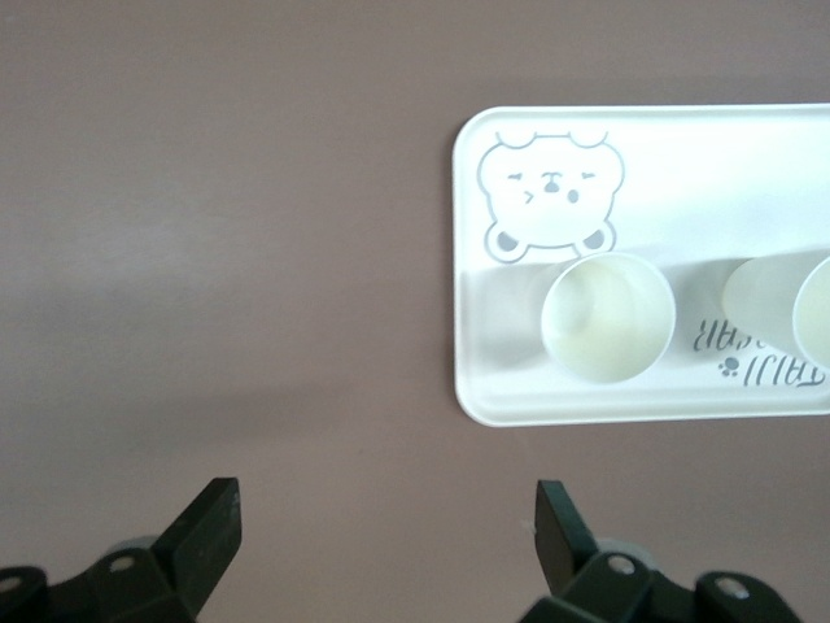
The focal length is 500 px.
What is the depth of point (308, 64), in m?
0.336
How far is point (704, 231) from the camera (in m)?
0.360
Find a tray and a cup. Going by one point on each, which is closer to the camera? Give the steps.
Tray: at (695, 188), depth ≈ 35.6 cm
Cup: at (776, 295), depth ≈ 30.6 cm
Depths: 30.6 < 35.6
Answer: cup
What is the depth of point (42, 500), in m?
0.373
